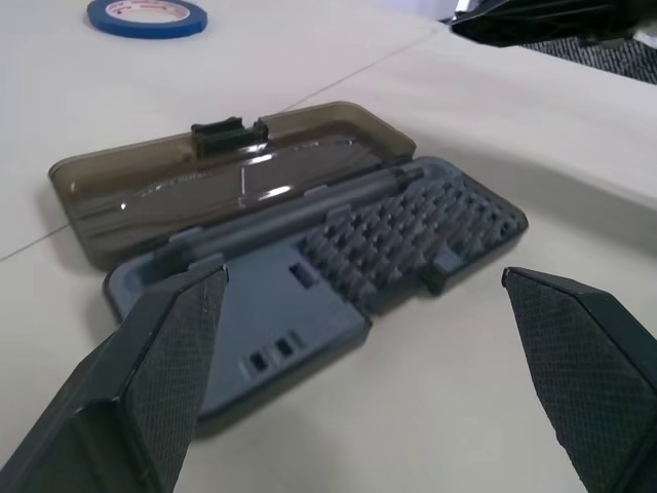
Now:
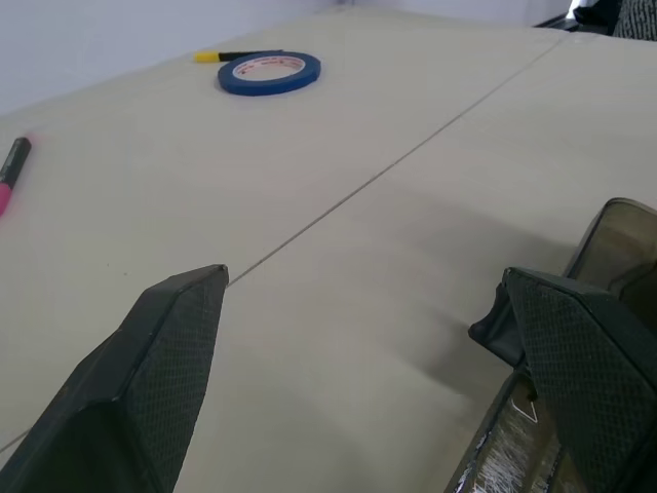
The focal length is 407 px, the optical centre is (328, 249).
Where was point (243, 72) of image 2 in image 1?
[119, 11]
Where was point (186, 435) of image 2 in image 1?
on the gripper
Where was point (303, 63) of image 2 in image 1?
[187, 11]
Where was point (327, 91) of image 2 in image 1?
[211, 43]
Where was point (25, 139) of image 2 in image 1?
out of view
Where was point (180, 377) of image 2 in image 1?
on the gripper
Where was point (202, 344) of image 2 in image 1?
on the gripper
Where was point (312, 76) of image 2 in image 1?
[197, 26]
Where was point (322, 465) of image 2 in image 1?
hidden
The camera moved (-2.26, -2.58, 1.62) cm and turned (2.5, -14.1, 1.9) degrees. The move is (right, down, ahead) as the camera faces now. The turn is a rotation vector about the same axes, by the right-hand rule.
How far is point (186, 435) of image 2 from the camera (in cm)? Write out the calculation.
Same point in image 1: it moves with the camera, so can't triangulate
Estimated depth ≈ 7.3 cm
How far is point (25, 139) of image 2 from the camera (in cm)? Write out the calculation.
Same point in image 1: out of view, so can't triangulate
Estimated depth ≈ 37.6 cm
